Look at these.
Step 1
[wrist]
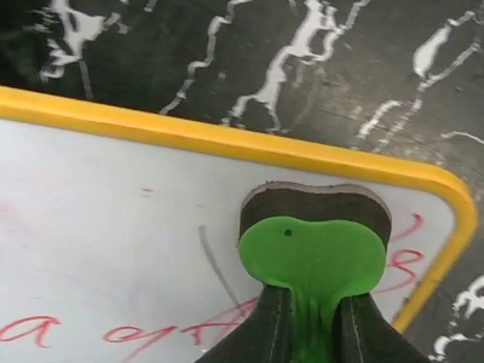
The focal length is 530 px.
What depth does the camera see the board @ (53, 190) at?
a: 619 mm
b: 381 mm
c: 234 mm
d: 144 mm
d
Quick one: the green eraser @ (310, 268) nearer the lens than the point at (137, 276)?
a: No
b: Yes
b
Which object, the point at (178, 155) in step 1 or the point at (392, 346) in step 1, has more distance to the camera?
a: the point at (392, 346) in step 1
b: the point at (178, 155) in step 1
b
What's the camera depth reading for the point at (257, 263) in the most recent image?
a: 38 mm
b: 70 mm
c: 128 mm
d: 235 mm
c
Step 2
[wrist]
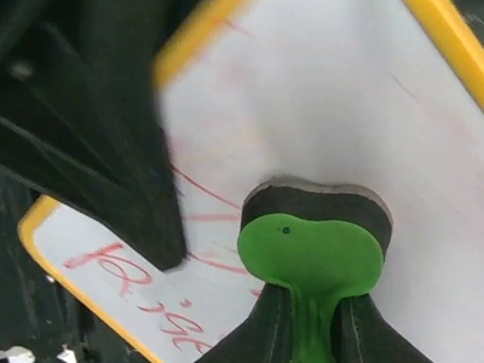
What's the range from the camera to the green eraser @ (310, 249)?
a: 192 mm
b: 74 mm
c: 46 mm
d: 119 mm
d
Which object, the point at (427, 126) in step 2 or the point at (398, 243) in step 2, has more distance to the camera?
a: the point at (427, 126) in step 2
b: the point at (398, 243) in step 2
b
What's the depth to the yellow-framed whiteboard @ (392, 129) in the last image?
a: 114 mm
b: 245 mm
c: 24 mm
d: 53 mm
a
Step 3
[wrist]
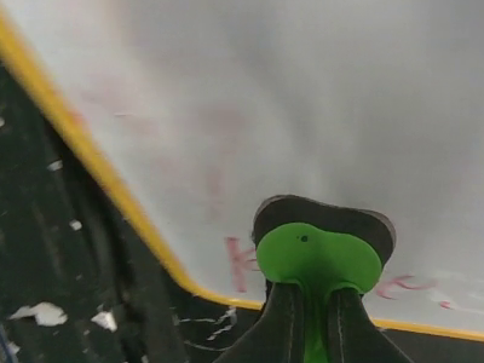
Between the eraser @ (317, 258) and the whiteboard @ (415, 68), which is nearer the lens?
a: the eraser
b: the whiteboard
b
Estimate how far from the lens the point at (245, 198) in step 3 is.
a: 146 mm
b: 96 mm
a
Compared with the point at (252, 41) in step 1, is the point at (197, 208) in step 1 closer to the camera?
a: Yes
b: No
a
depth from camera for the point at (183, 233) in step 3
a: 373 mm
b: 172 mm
b
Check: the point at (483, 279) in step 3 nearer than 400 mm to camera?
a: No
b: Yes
b
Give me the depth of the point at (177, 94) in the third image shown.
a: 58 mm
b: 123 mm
b
